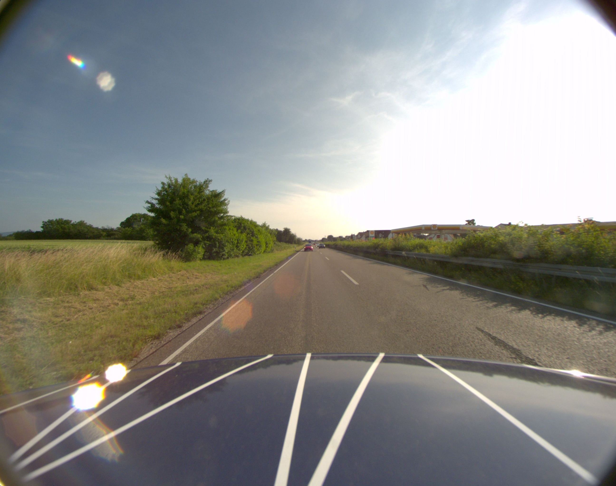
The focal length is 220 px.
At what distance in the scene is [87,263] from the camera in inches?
309

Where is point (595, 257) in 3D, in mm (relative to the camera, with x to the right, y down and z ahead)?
(7120, 306, 5374)

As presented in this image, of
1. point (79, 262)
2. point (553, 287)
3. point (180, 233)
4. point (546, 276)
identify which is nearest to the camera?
point (553, 287)

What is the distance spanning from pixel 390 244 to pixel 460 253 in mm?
11734

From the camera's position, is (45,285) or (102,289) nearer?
(45,285)

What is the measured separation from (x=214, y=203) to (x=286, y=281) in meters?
11.7

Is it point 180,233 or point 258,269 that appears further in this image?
point 180,233

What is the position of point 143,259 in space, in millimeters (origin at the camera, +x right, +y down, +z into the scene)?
(-7830, 652, 10200)

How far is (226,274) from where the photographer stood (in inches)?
513

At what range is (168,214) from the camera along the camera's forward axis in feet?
53.1

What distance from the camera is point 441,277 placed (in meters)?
9.65

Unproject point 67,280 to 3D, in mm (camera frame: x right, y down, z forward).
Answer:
(-7053, 1023, 6304)

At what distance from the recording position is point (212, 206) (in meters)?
17.7

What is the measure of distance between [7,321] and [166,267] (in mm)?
6175

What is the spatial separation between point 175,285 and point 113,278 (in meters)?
2.15

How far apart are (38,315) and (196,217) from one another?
482 inches

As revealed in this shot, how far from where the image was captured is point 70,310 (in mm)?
5763

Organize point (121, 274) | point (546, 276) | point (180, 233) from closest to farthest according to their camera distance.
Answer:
point (546, 276)
point (121, 274)
point (180, 233)

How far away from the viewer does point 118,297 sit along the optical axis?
7.13 metres

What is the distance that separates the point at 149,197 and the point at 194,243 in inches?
203

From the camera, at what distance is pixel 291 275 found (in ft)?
36.7

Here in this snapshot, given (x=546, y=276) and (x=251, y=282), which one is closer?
(x=546, y=276)

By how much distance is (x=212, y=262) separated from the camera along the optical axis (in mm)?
16661
